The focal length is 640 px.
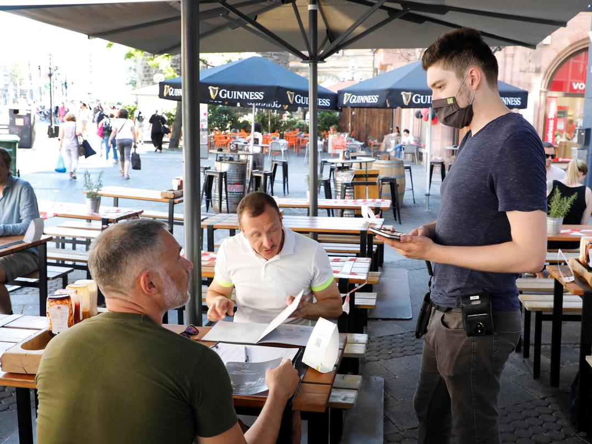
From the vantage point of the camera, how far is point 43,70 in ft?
228

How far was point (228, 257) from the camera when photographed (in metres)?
3.38

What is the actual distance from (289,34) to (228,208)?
470 centimetres

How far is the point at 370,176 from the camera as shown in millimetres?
10834

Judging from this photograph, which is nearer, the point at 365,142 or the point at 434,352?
the point at 434,352

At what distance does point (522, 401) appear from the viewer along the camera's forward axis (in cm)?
404

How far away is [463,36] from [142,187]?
41.1 ft

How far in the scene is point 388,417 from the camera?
12.6 ft

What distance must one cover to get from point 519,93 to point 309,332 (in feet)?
26.6

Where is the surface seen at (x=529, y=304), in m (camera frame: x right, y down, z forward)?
(1.68, 0.60, 4.51)

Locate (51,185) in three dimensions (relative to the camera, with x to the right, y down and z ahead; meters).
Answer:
(-5.26, -0.78, 14.00)

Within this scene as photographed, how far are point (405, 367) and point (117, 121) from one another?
13777 mm

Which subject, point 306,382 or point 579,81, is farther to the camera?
point 579,81

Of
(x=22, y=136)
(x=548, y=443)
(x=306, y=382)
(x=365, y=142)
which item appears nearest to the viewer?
(x=306, y=382)

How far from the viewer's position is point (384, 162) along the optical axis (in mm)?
11623

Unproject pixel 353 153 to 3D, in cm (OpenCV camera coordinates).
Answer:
(151, -179, 1648)

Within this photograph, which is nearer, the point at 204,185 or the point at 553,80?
the point at 204,185

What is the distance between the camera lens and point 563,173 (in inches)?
283

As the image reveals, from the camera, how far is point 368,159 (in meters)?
13.6

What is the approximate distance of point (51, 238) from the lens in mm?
5659

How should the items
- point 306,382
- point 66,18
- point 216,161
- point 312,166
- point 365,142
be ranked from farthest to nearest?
1. point 365,142
2. point 216,161
3. point 312,166
4. point 66,18
5. point 306,382

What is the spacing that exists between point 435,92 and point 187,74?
4.47 feet

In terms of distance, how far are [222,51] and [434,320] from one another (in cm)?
550
